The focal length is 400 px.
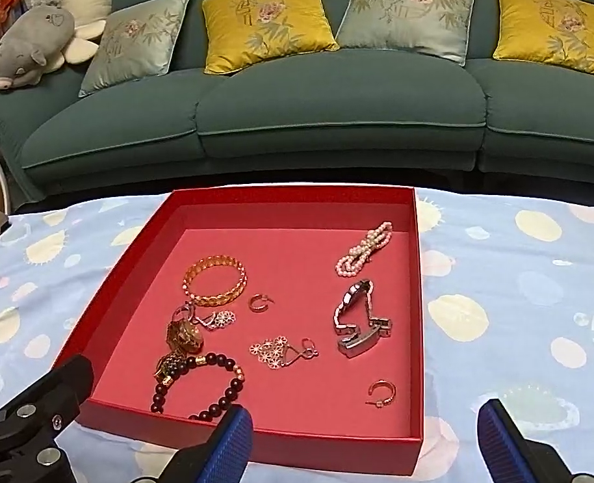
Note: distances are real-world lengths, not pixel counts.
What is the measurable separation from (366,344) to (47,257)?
1.321ft

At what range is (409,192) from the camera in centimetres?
34.9

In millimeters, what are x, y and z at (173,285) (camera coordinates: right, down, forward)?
(-114, 37, 353)

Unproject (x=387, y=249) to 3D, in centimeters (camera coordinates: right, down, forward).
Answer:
(8.1, 0.6, 35.5)

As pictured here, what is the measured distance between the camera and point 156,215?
0.37 m

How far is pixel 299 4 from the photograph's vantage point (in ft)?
3.83

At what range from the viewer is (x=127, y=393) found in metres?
0.26

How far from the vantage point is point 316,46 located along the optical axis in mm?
1158

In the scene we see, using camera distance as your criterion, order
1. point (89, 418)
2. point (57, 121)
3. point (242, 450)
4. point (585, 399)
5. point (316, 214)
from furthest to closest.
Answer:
point (57, 121)
point (316, 214)
point (89, 418)
point (585, 399)
point (242, 450)

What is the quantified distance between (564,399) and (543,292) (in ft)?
0.35

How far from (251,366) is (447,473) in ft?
0.49

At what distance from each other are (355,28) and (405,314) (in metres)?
1.15

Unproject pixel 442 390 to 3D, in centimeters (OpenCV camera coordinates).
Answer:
(9.2, 9.4, 23.1)

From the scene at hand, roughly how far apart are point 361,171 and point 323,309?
838mm

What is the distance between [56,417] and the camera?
0.10m

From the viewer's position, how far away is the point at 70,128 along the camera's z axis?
3.521ft

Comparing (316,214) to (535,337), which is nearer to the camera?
(535,337)

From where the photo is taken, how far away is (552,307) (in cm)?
27.1

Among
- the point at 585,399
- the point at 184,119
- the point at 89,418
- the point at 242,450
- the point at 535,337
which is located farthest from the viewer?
the point at 184,119

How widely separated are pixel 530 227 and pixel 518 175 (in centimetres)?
70.5

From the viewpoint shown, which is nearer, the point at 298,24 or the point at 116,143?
the point at 116,143

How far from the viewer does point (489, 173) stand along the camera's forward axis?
0.97 meters

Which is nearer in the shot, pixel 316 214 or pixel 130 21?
pixel 316 214
